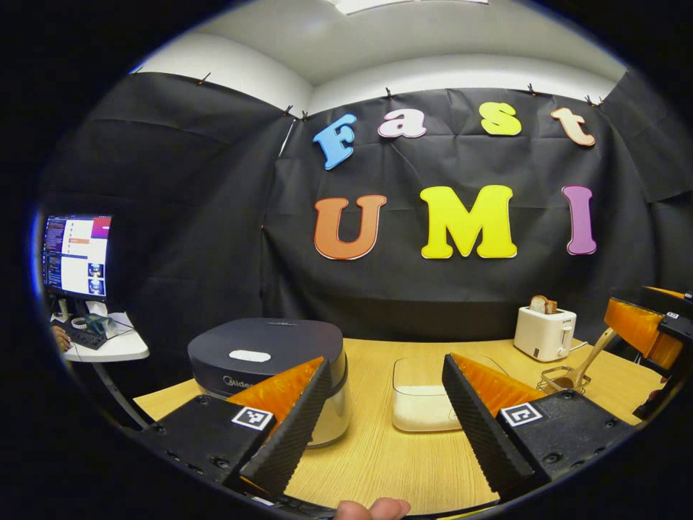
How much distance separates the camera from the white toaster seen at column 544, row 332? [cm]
Roughly 39.1 cm
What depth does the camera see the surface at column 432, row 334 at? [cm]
Roughly 70.8 cm
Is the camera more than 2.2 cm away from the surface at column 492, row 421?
Yes
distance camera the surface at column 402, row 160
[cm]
Roughly 79.3 cm
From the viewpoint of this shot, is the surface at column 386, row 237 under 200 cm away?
Yes
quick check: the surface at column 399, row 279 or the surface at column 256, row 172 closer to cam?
The surface at column 399, row 279
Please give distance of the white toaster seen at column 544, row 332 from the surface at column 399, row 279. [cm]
Roughly 50.1 cm
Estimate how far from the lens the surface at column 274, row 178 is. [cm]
Roughly 104.4 cm
